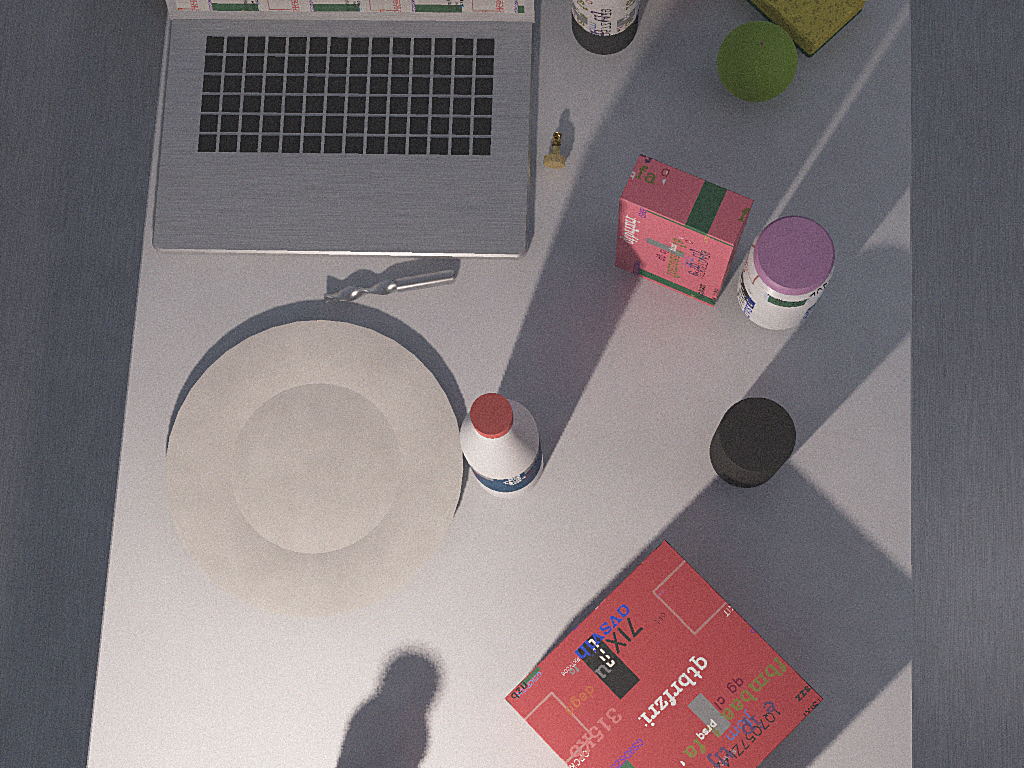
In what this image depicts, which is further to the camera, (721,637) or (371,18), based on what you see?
(371,18)

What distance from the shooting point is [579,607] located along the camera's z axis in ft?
4.02

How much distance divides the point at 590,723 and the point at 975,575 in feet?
3.81

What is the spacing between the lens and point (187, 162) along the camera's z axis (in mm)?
1311

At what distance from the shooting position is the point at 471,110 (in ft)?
4.29

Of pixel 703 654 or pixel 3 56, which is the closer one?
pixel 703 654

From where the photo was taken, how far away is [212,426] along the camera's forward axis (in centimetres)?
126.1

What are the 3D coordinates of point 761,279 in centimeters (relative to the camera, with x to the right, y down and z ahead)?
(19.8, -8.3, 116.3)

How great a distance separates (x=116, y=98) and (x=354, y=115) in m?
1.16

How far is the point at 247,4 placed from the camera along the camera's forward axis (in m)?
1.32

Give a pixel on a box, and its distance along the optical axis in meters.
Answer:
(679, 229), 1.114 meters

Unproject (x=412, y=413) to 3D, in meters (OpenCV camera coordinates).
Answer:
(-0.085, 0.025, 1.255)

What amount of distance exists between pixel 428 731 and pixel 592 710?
158 mm

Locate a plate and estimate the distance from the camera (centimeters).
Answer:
[314,468], 125.6 centimeters

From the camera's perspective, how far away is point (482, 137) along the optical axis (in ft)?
4.27

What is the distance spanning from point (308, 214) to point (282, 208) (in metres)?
0.02

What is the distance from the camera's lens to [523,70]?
4.308 ft

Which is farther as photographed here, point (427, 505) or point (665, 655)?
point (427, 505)

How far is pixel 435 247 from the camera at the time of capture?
1283 mm
